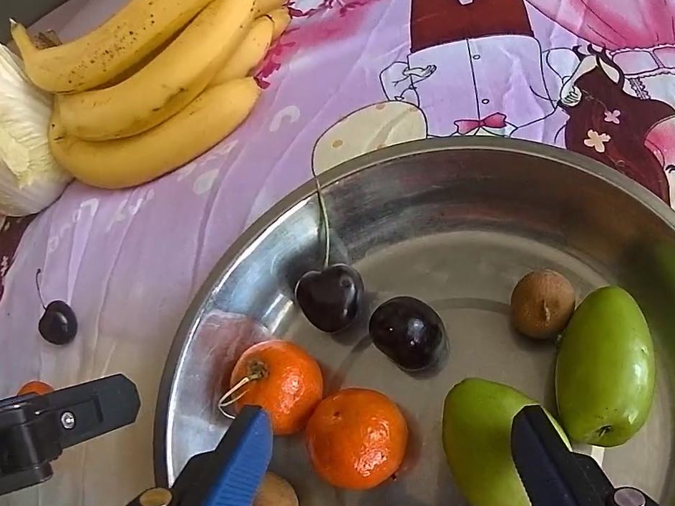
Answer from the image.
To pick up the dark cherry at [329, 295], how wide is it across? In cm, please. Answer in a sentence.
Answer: That'd be about 2.8 cm.
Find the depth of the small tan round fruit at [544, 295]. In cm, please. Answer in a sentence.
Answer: The depth is 15.7 cm.
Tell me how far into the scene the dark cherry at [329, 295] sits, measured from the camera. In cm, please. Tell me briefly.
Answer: Looks like 17.8 cm.
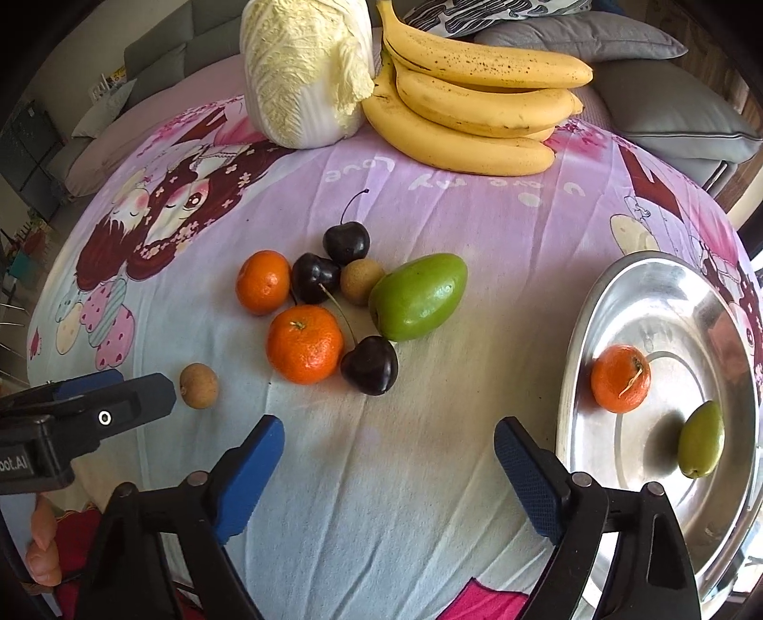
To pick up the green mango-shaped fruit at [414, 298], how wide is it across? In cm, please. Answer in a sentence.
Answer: That'd be about 3.5 cm.
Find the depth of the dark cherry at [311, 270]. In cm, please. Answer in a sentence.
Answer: The depth is 15.7 cm.
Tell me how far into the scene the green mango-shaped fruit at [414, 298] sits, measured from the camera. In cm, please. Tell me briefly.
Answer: Looks like 13.6 cm.
